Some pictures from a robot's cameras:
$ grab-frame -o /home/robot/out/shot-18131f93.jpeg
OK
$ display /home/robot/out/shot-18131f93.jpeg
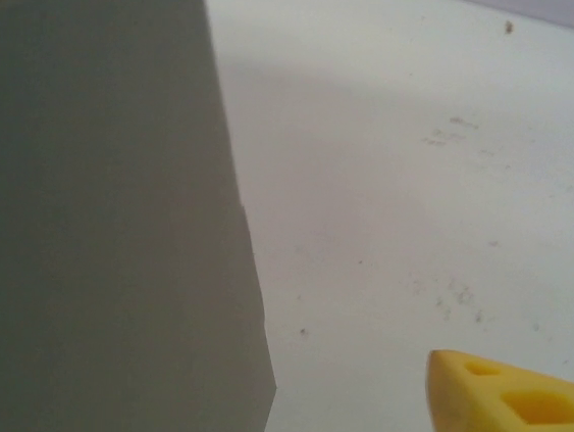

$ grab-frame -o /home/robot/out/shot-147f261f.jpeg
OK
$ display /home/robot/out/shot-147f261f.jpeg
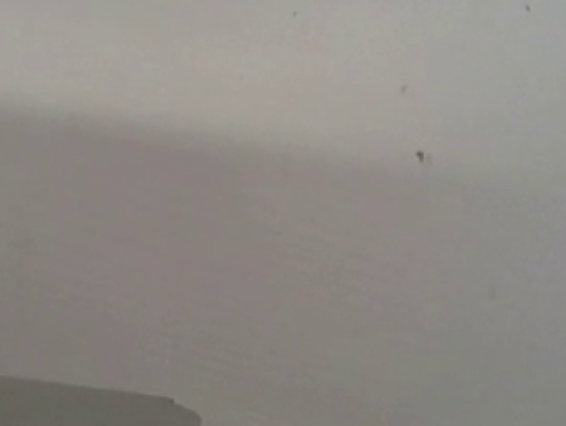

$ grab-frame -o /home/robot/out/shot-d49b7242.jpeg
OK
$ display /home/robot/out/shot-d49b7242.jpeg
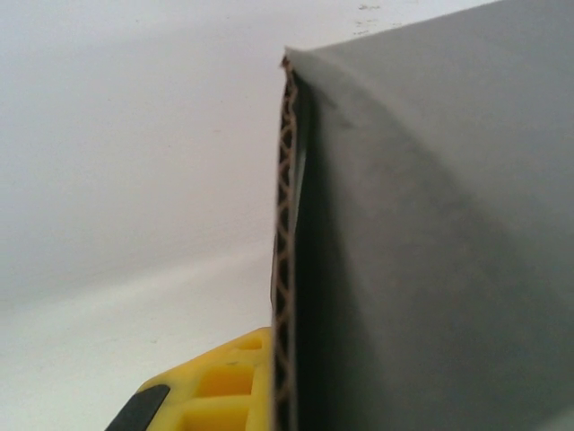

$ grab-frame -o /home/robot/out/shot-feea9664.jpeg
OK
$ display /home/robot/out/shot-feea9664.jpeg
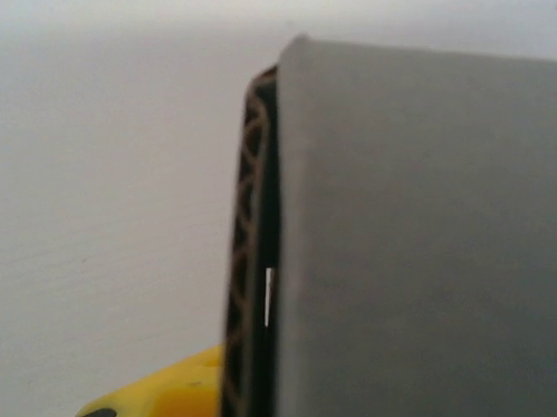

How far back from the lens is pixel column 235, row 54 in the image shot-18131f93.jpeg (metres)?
about 0.316 m
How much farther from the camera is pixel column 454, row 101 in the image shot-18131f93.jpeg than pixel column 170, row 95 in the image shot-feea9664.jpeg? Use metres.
0.134 m
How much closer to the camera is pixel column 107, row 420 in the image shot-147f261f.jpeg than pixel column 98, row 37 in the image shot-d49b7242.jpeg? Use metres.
0.155 m
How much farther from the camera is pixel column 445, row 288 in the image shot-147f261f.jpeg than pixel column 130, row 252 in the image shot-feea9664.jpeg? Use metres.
0.076 m
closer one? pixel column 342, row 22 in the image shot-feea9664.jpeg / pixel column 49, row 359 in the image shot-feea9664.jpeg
pixel column 49, row 359 in the image shot-feea9664.jpeg
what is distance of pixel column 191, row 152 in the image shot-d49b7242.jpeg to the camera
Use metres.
about 0.239 m
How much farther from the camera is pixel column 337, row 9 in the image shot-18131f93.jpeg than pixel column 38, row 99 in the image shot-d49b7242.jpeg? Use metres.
0.115 m
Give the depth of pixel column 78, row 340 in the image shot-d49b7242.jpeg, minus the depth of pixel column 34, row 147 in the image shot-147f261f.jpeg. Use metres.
-0.031 m
